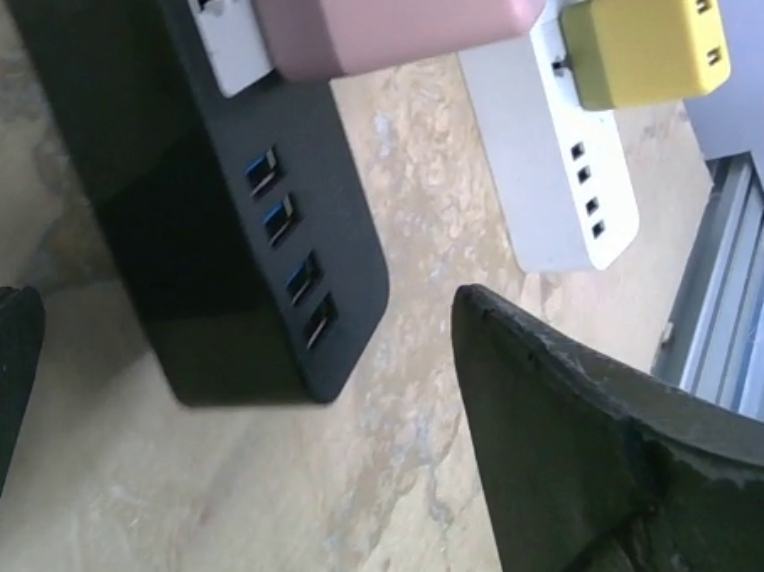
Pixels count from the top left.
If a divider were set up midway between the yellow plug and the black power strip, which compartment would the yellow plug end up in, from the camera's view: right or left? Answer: Right.
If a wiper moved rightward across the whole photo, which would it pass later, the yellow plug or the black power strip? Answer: The yellow plug.
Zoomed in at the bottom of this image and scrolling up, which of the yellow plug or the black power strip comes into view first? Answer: The black power strip.
